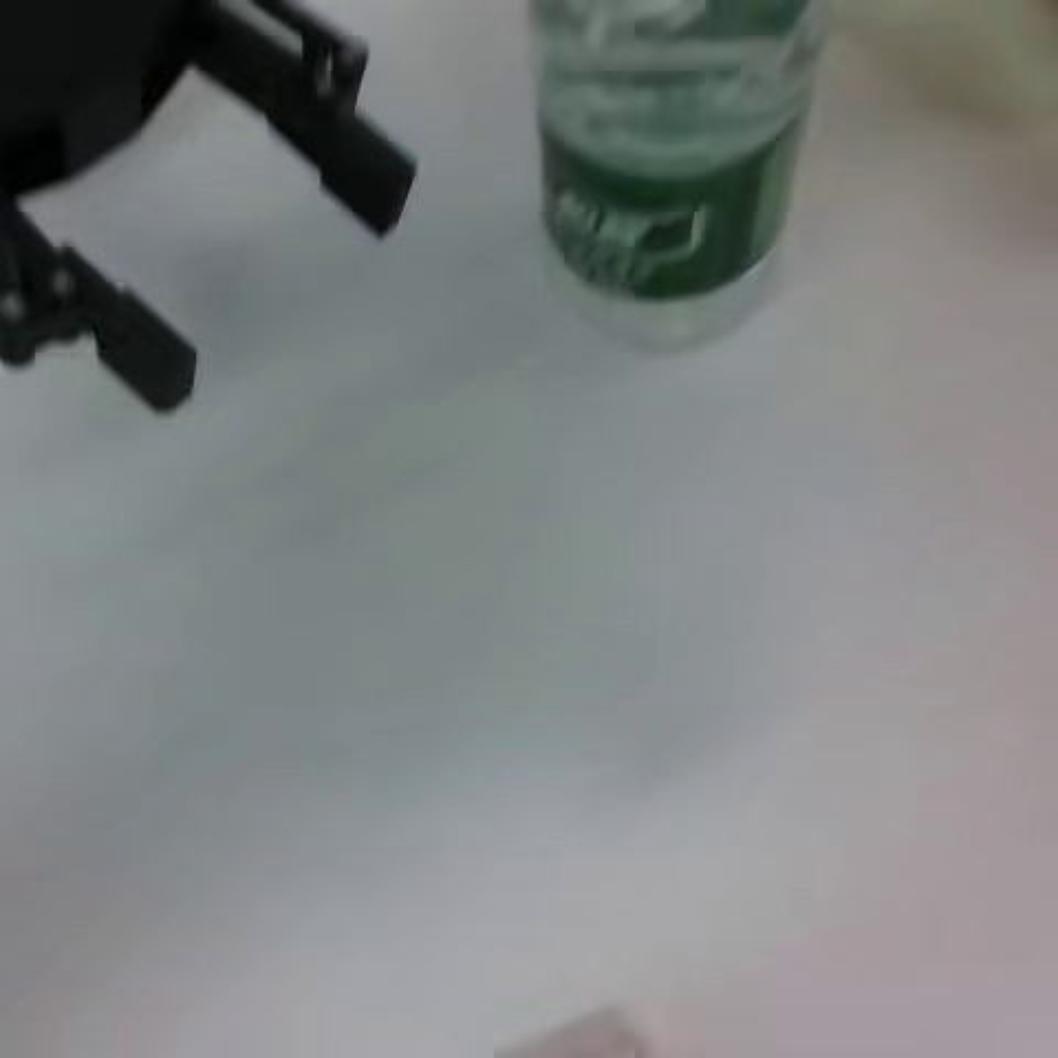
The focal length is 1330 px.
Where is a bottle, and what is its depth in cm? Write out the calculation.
Pixel: (673, 100)
Opposite edges: (545, 173), (792, 173)
Size in the image = 792 - 545 = 247 px
Actual size: about 5.5 cm
Distance = focal length * actual size / size in the image = 1330 * 5.5 / 247 = 29.6 cm
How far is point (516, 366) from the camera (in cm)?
36.6
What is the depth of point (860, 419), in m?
0.34
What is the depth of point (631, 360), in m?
0.36
